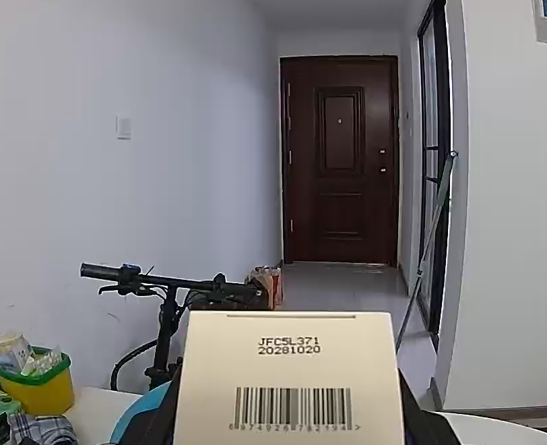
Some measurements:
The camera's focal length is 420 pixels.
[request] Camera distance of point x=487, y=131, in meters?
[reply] 1.390 m.
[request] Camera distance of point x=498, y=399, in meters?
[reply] 1.527 m.
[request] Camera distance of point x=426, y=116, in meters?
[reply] 2.885 m.
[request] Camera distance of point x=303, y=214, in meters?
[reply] 4.358 m.
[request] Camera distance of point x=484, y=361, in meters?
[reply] 1.519 m.
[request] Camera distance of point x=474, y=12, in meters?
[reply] 1.322 m.
